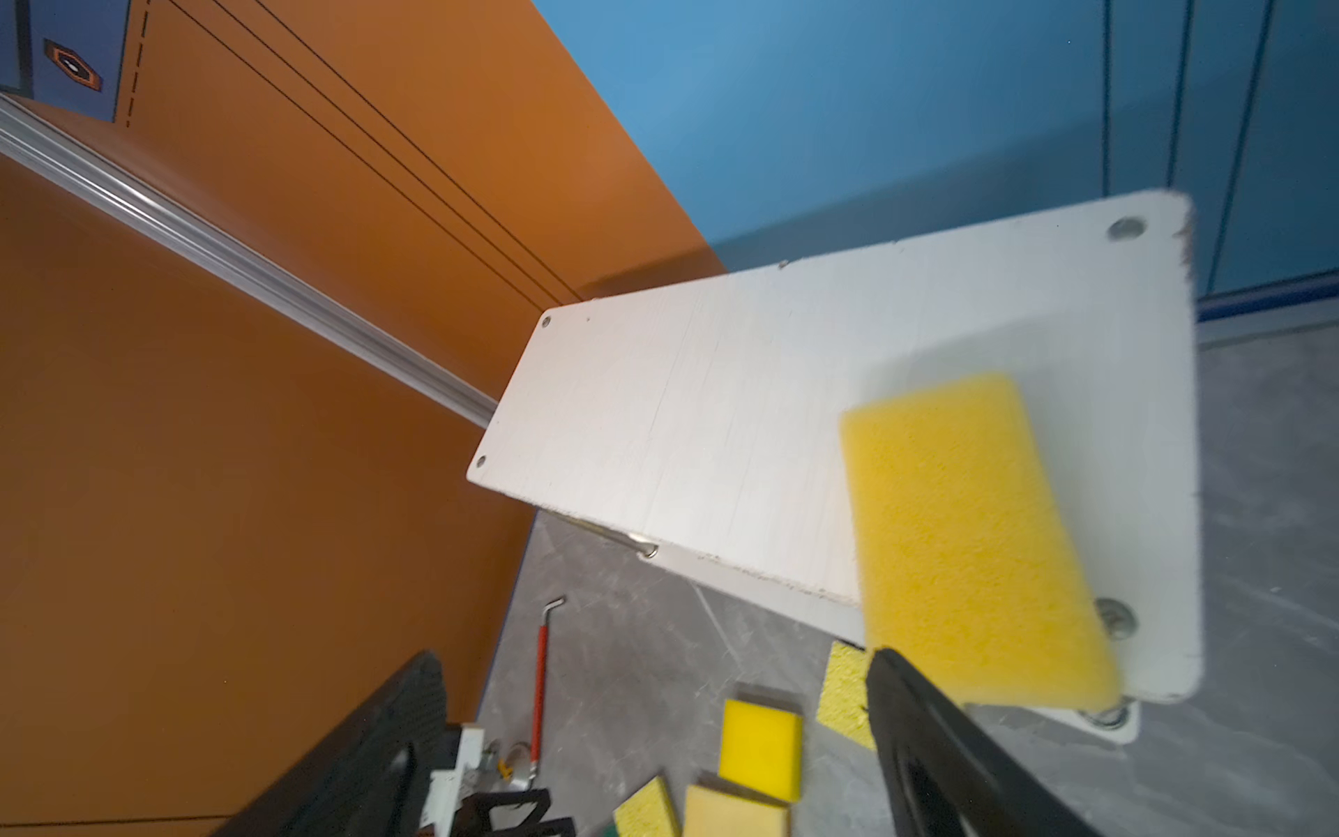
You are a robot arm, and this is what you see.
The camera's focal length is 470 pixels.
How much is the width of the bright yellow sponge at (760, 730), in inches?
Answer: 3.5
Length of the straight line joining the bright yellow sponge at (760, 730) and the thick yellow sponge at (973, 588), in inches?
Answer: 17.6
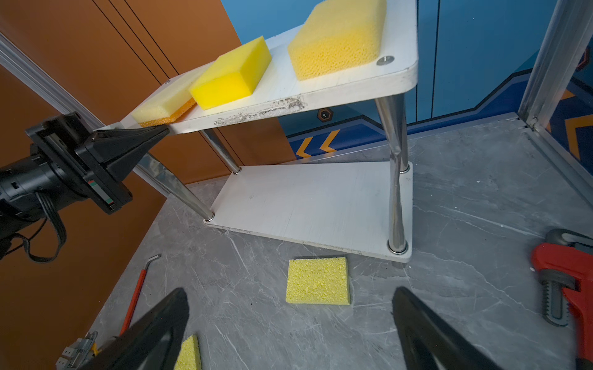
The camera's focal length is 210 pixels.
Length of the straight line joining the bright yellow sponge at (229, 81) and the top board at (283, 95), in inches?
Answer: 2.6
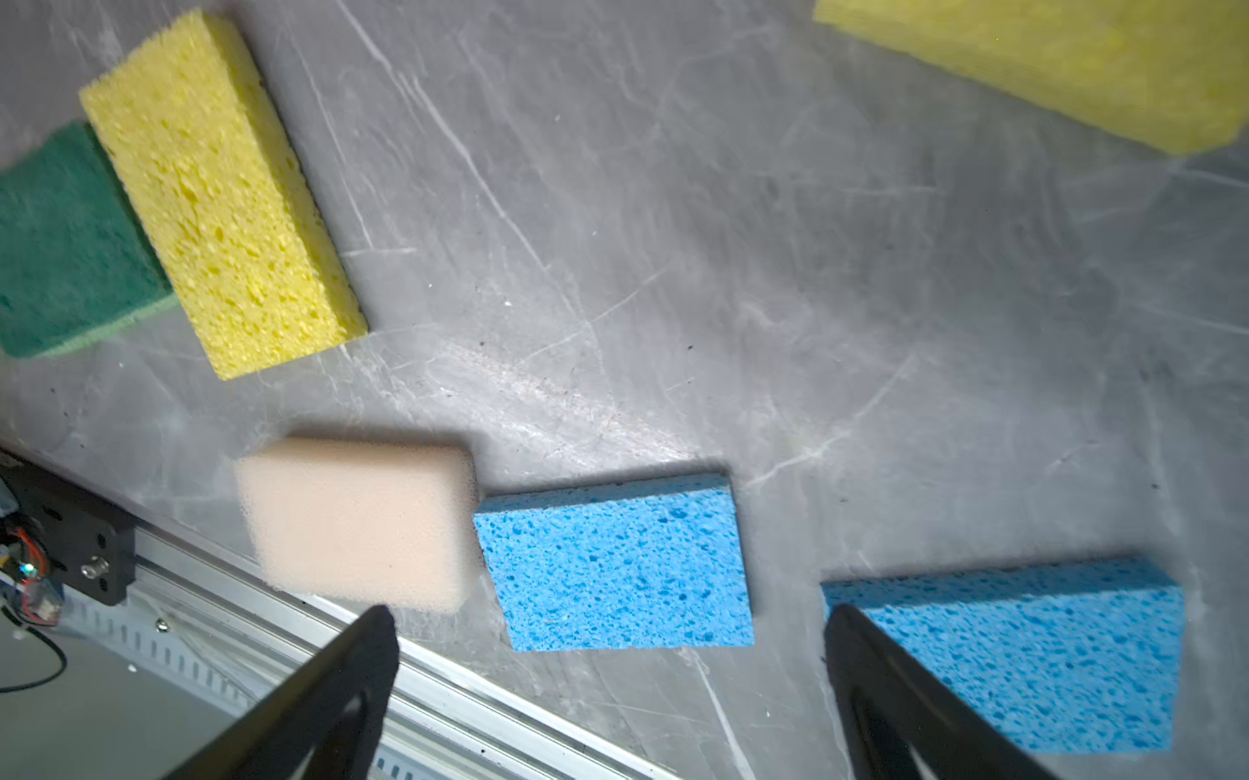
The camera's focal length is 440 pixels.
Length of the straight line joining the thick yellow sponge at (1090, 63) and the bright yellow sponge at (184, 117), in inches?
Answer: 12.5
